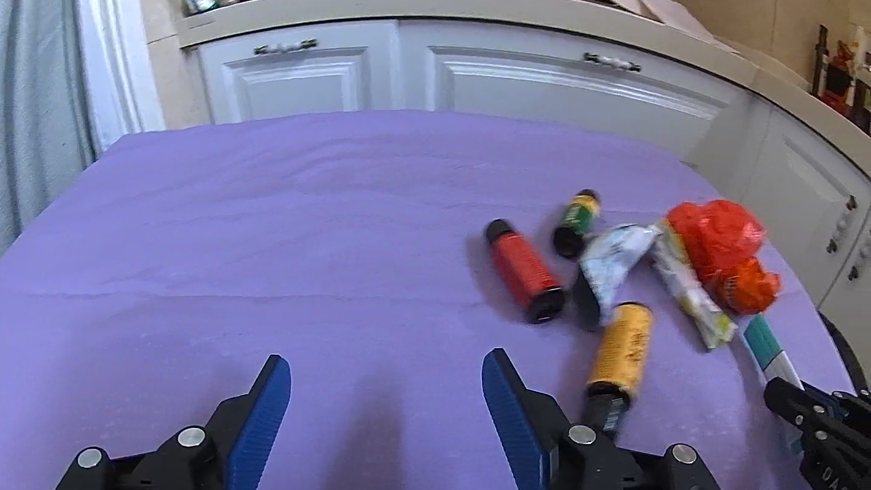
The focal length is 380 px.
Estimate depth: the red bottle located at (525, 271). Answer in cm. 19 cm from the camera.
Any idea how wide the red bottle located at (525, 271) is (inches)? That'd be about 1 in.
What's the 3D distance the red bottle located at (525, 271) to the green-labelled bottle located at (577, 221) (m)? approx 0.06 m
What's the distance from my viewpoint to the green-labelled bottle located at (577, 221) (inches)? That's 8 in.
